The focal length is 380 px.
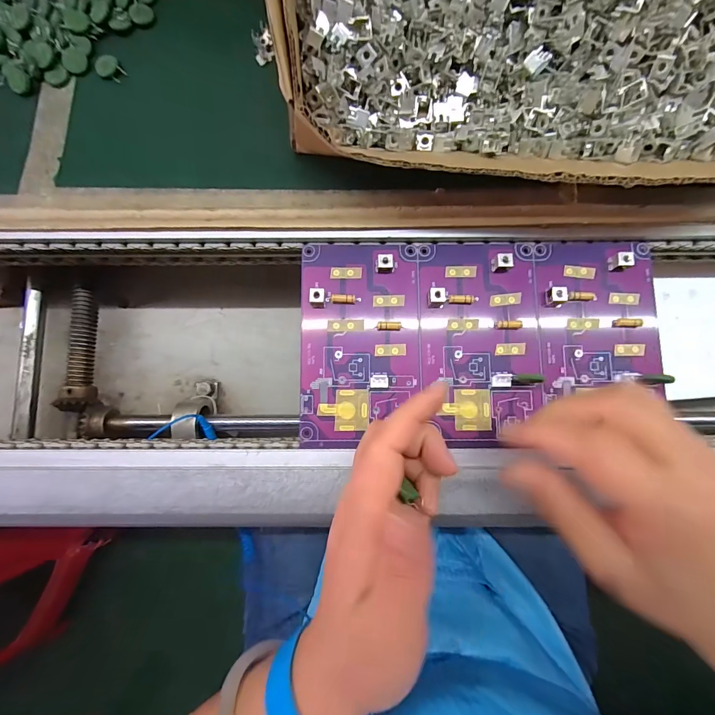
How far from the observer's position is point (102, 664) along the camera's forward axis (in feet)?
3.52

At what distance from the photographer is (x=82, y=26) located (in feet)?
0.92

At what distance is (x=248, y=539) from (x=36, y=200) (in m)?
0.36

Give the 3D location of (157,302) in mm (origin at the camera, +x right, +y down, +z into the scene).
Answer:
(-218, -60, 411)

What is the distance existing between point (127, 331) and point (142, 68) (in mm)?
226

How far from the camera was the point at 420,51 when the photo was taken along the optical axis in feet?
0.78

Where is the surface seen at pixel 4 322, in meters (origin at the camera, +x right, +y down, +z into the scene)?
(-0.365, -0.036, 0.391)

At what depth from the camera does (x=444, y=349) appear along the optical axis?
0.868 ft

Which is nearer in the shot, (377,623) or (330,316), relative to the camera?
(377,623)

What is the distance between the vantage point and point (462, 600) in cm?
33.0

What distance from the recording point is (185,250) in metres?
0.28

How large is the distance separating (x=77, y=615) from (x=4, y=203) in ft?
4.04

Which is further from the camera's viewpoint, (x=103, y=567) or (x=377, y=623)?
(x=103, y=567)

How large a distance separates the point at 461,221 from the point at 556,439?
16.4 centimetres

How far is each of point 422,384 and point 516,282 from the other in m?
0.10

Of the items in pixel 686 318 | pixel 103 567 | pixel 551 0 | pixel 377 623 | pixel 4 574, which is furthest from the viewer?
pixel 103 567

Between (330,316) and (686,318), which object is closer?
(330,316)

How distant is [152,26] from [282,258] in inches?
7.86

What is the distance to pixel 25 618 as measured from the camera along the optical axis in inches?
33.21

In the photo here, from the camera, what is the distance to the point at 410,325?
0.27 meters

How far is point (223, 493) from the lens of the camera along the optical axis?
24.1cm

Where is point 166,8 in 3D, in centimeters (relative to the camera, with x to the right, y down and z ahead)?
(-14.8, -27.0, 29.2)

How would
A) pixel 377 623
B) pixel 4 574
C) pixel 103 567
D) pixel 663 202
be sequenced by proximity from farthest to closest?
pixel 103 567 → pixel 4 574 → pixel 663 202 → pixel 377 623
